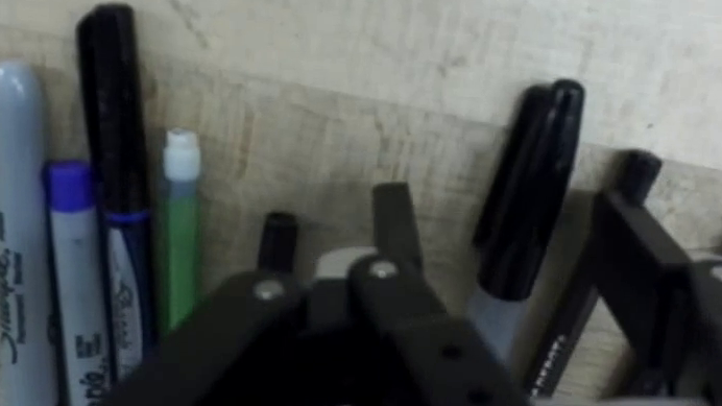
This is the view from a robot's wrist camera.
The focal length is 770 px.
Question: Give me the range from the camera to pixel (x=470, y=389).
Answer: 9.1 cm

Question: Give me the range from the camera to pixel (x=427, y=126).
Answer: 17.1 cm

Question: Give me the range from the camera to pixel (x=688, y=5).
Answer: 16.0 cm

